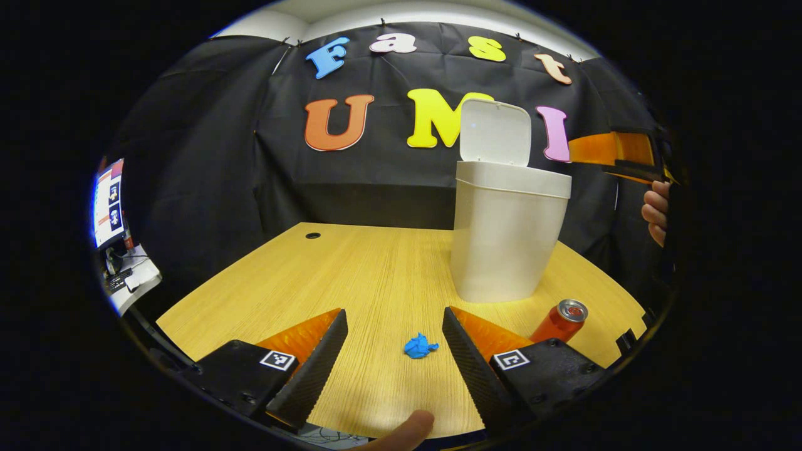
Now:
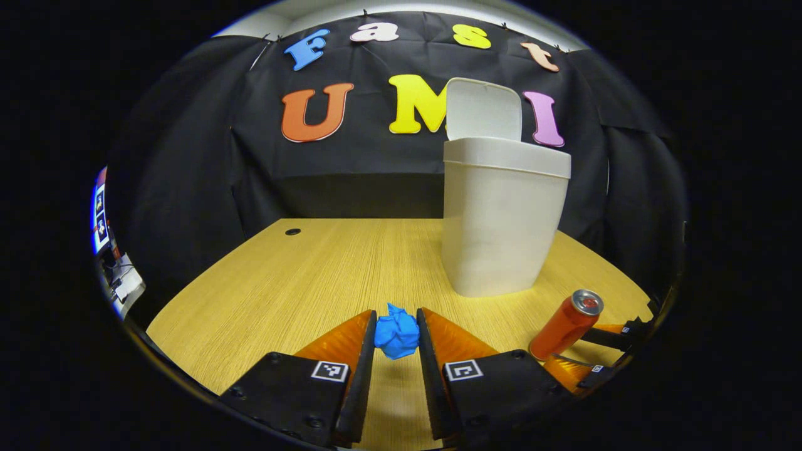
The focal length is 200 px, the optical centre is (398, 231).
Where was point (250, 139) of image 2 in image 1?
[273, 145]
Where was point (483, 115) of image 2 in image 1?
[495, 135]
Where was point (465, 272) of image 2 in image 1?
[470, 280]
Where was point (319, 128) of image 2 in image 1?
[341, 138]
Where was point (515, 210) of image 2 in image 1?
[516, 227]
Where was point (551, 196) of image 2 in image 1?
[552, 216]
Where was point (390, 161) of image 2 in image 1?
[407, 174]
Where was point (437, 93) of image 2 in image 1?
[453, 108]
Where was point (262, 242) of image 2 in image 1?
[282, 244]
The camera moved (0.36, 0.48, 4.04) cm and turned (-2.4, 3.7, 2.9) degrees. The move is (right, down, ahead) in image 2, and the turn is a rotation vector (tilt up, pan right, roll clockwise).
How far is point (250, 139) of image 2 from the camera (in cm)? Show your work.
Same point in image 1: (273, 145)
Lens distortion: too large to triangulate
Depth by eye ≈ 53.3 cm
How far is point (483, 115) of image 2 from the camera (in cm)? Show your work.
Same point in image 1: (495, 135)
Lens distortion: too large to triangulate
Depth by eye ≈ 32.9 cm
